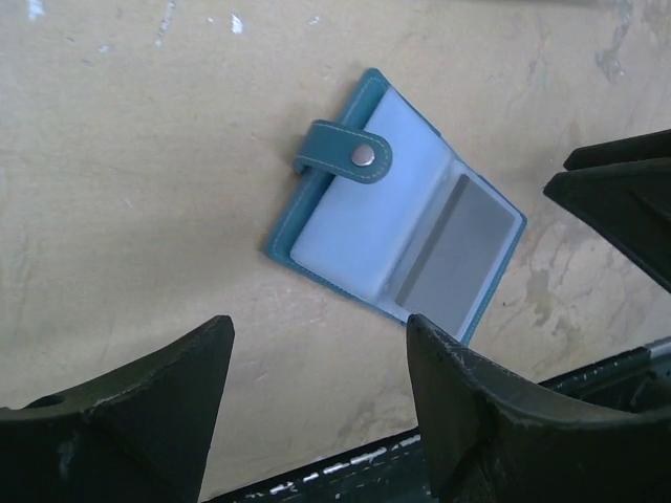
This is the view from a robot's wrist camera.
Question: To grasp the card holder seen at (390, 222), what opening width is needed, in millimetres?
Answer: About 100 mm.

Question: Give the depth of the card holder seen at (390, 222) relative to the camera. (Unit: millimetres)
Answer: About 218 mm.

